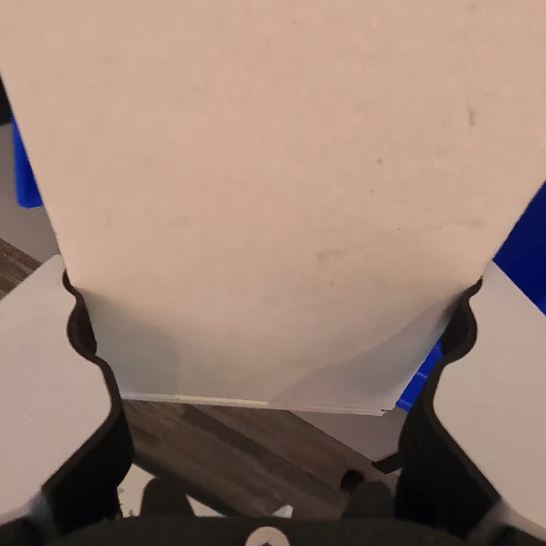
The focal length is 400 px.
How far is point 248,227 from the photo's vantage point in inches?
3.44

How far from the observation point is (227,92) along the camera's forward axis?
6.7cm

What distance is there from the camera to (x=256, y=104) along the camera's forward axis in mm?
68

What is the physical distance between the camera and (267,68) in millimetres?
64

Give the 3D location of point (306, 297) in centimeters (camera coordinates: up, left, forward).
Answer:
(-0.6, -0.9, 10.4)

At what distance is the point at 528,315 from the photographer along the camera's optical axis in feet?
0.313

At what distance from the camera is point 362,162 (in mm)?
76

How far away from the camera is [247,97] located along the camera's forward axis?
0.067 metres

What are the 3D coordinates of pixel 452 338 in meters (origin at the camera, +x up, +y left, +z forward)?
(-0.016, -0.045, 0.100)

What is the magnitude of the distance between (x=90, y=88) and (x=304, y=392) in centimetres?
10.6

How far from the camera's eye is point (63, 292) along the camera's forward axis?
100 mm

